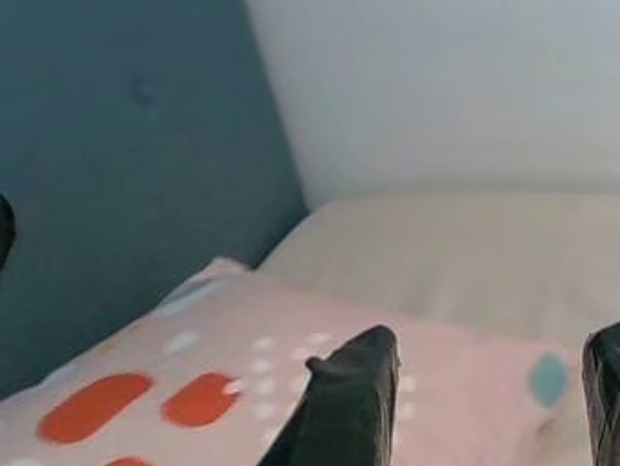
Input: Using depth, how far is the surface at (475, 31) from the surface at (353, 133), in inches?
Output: 7.9 in
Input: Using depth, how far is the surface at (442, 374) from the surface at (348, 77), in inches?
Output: 19.3 in
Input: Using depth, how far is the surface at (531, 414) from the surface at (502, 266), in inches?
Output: 10.8 in
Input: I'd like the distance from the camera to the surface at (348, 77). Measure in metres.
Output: 0.886 m
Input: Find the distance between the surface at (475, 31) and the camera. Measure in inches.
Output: 31.4 in
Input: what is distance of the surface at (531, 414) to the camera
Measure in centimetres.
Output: 49.4 cm
